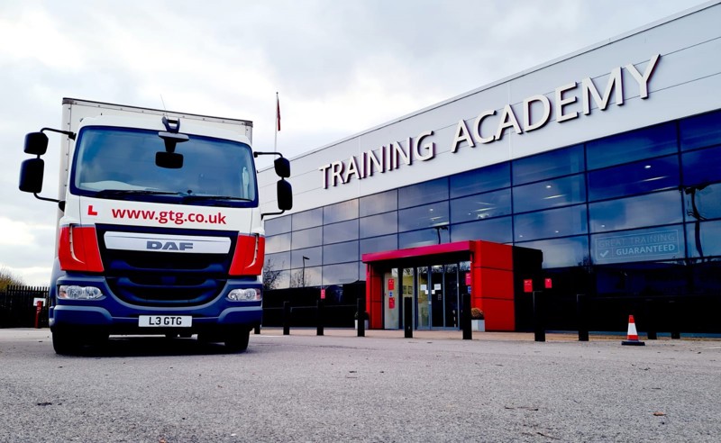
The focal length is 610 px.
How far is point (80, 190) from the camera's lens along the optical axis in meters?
7.41

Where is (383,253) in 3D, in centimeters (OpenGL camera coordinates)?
(96, -134, -2544)

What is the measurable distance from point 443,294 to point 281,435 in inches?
867

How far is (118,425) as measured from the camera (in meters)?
2.95

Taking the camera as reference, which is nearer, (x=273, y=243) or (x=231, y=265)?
(x=231, y=265)

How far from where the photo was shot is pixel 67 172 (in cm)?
802

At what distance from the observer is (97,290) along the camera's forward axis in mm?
7109

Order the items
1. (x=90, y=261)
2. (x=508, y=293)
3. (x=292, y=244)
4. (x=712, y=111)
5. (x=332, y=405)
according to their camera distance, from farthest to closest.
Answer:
(x=292, y=244)
(x=508, y=293)
(x=712, y=111)
(x=90, y=261)
(x=332, y=405)

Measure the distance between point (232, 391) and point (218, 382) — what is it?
23.1 inches

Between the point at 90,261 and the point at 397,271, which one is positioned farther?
the point at 397,271

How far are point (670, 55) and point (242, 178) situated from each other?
15.9 metres

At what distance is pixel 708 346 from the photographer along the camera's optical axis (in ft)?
39.0

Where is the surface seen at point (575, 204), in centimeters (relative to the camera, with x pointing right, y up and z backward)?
(748, 58, -2116)

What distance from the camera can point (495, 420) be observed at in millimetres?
3152

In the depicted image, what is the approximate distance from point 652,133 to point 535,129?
4258mm

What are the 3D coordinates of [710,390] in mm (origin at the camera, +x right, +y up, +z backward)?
(2580, -1245, -4477)

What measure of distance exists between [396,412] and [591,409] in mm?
1162

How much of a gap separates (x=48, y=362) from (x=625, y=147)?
18.3m

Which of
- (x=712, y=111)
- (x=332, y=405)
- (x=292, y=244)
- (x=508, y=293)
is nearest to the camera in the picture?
(x=332, y=405)

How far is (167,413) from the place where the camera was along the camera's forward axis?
3.29 metres

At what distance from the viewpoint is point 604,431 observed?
9.43 ft

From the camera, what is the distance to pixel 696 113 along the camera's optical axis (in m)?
18.1

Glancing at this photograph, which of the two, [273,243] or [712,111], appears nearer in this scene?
[712,111]
